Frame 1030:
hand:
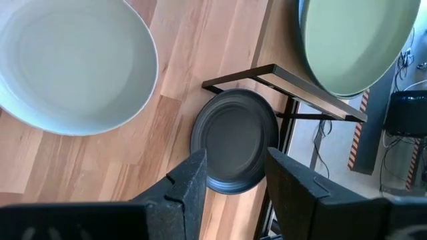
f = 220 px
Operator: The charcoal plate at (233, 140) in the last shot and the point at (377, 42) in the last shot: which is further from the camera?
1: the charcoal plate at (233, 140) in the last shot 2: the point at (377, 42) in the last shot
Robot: 1
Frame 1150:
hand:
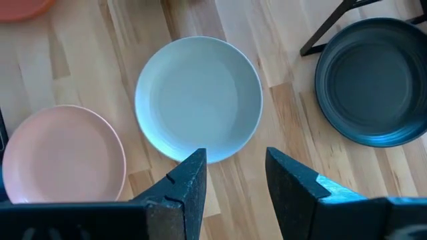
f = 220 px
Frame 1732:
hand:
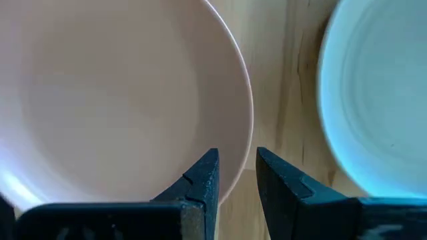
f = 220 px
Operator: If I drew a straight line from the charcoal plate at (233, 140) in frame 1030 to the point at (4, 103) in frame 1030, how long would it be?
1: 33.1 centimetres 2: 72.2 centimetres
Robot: 1
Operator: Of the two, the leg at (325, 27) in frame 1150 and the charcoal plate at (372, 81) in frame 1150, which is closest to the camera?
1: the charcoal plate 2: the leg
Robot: 2
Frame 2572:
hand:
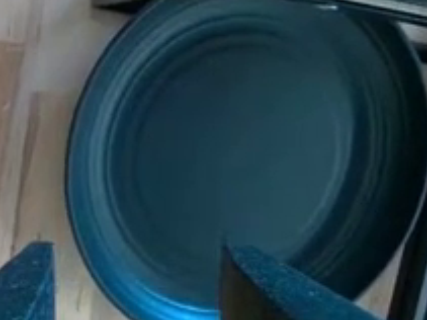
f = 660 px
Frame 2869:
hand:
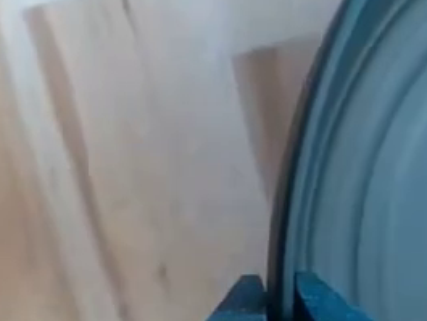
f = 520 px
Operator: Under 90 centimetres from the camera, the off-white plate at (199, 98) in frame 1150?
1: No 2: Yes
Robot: 2
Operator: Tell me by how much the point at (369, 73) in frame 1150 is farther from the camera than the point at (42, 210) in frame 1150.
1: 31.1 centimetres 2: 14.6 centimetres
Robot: 1
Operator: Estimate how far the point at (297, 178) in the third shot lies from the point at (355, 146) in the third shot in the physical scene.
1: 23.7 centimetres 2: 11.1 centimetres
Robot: 2
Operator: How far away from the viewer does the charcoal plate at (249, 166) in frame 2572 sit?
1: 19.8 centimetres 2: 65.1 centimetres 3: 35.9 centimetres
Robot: 3
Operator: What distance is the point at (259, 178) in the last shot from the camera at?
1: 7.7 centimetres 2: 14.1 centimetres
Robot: 2
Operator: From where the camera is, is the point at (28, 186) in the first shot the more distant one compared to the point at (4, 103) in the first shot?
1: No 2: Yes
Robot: 2
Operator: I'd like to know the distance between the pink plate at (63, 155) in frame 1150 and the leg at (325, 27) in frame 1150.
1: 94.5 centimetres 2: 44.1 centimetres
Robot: 2
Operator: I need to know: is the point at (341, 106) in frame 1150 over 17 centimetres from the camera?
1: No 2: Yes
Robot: 2
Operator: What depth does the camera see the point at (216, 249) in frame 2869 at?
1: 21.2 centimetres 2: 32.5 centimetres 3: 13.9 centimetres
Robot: 3
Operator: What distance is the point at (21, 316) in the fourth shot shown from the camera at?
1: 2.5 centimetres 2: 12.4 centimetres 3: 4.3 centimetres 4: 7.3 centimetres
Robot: 4
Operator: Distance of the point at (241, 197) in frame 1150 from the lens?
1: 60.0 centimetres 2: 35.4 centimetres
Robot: 2
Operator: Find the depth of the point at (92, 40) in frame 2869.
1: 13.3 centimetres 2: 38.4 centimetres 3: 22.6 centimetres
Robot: 1
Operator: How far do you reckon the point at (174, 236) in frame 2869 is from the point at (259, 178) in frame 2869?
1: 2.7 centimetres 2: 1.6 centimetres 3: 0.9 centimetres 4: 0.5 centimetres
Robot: 1
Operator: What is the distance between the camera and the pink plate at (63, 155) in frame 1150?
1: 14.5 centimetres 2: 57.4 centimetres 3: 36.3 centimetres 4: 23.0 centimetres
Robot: 3
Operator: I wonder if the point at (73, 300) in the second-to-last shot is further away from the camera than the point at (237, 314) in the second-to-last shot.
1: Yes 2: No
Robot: 1
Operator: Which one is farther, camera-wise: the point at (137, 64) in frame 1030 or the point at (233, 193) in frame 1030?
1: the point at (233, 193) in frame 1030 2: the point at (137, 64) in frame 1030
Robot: 1
